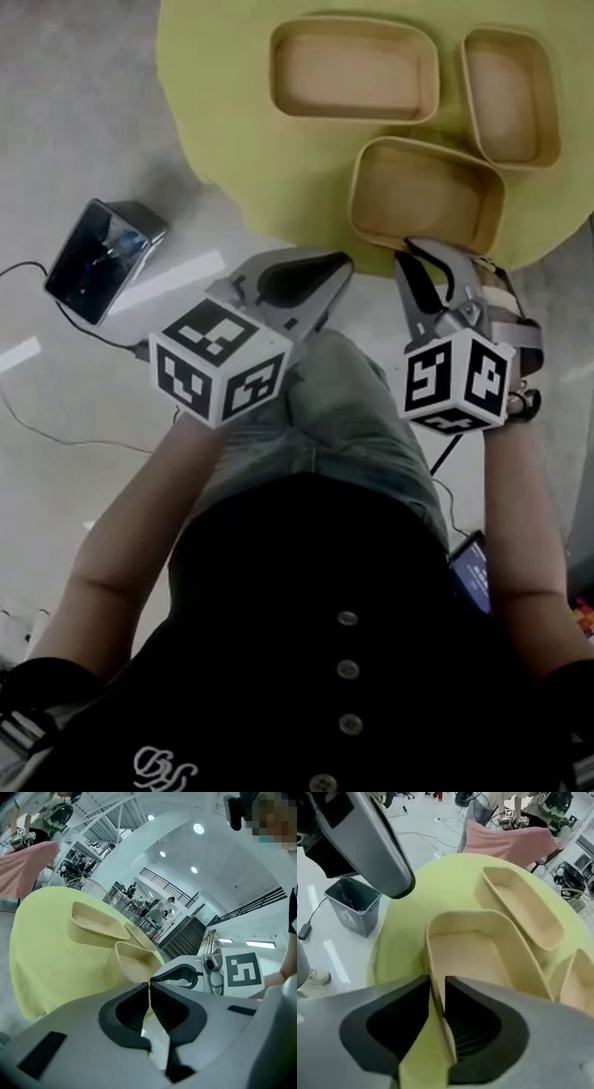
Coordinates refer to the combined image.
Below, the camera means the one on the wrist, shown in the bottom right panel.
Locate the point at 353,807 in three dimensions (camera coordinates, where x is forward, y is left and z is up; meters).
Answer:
(0.049, 0.053, 0.073)

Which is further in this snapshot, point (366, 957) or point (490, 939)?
point (366, 957)

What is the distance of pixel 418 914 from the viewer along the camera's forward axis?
0.671 ft

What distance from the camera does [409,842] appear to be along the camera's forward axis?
1.470m

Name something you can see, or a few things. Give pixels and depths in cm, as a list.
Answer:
- grey trash bin [353,903]: 80.3 cm

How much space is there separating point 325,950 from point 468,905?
0.872 metres

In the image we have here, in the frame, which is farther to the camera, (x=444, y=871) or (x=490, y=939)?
(x=444, y=871)

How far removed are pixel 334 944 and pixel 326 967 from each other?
0.147 m

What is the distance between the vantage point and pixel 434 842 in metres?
1.659

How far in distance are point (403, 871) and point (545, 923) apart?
241 mm

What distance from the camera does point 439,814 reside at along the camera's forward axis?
243.7cm

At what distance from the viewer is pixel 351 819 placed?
0.176ft

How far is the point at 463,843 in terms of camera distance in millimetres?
1303

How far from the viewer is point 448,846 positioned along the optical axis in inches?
68.24

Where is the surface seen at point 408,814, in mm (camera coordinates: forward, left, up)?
(1936, 690, 2311)

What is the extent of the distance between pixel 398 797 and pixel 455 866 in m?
4.177

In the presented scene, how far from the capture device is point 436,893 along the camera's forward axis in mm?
233
